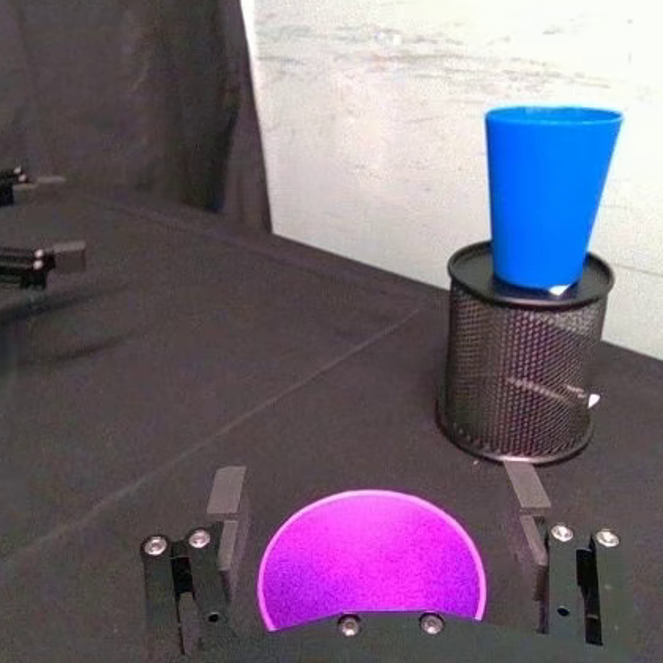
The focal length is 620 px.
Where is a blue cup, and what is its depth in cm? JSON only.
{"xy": [548, 150], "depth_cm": 27.5}
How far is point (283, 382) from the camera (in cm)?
41.2
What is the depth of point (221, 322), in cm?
49.5
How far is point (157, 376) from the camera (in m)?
0.42
